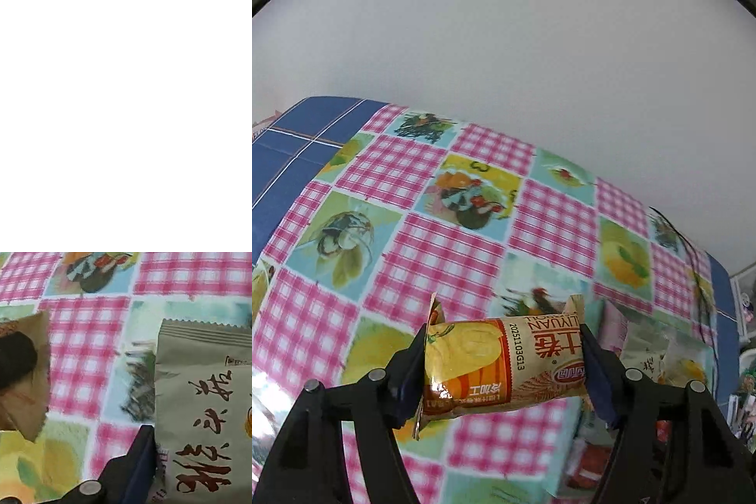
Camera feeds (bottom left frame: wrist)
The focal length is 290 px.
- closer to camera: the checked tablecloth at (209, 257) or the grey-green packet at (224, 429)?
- The grey-green packet.
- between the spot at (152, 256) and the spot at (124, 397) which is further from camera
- The spot at (152, 256).
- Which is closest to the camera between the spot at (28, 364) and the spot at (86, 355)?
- The spot at (28, 364).
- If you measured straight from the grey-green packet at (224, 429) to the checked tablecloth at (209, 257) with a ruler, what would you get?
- 8.4 in.
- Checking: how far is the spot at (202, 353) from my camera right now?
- 4.5 in.
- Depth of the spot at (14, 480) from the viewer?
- 10.3 in.
